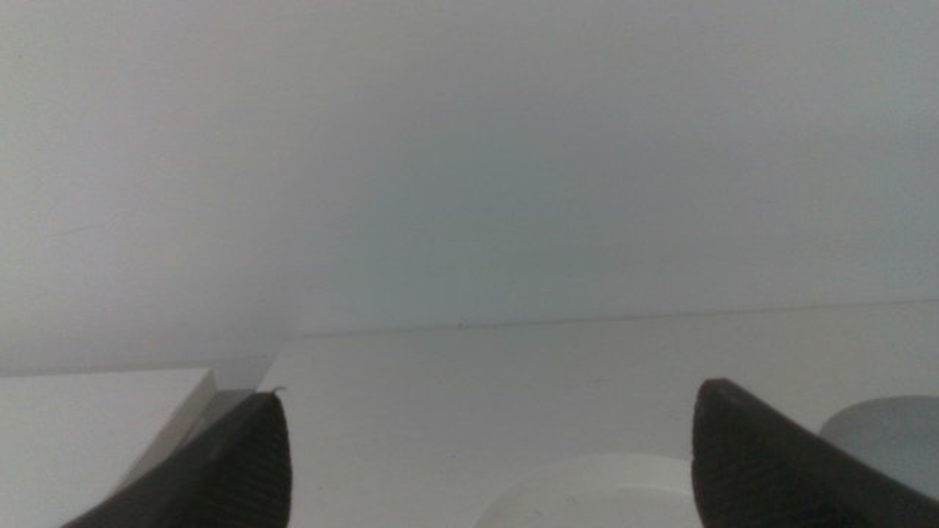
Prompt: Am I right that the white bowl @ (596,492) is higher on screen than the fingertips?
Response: No.

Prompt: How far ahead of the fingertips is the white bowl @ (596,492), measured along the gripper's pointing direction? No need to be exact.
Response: Around 22 cm.

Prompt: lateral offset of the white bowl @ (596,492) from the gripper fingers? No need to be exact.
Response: 7 cm to the right.

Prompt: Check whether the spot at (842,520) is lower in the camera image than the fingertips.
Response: Yes.

